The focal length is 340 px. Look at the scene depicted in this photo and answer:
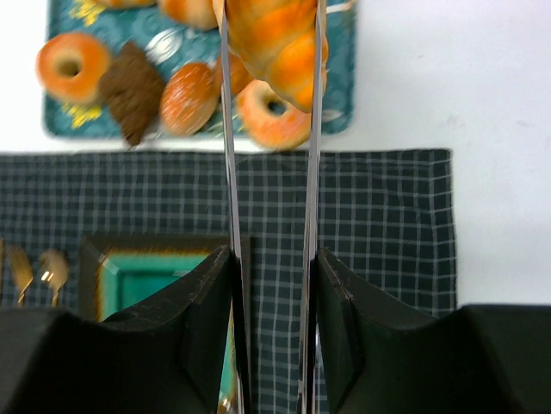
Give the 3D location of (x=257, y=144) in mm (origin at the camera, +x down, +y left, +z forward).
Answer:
(-62, 15, 346)

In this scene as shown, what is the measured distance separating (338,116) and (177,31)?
0.217 metres

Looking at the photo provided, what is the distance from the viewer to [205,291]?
0.092 metres

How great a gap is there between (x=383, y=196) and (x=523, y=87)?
17.5 cm

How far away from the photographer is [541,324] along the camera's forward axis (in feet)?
0.109

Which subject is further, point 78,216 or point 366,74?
point 78,216

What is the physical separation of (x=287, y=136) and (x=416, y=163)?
0.138 meters

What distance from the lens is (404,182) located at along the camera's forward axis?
351 mm

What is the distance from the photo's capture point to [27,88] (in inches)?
17.21

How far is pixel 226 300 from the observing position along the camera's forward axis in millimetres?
85

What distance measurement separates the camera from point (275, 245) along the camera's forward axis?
369 millimetres

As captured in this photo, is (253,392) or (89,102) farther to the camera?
(89,102)

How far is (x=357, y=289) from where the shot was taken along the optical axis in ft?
0.285

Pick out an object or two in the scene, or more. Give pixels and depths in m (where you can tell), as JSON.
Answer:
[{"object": "patterned tray", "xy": [340, 78], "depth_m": 0.365}, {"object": "bread", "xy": [275, 39], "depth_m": 0.192}, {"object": "dark pastry", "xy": [131, 90], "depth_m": 0.355}, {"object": "ring doughnut", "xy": [71, 65]}]

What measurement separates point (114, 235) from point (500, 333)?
16.15 inches

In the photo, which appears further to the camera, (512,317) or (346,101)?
(346,101)

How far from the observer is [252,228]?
0.376 m

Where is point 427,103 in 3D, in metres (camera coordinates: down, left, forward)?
(-0.107, -0.162, 0.352)
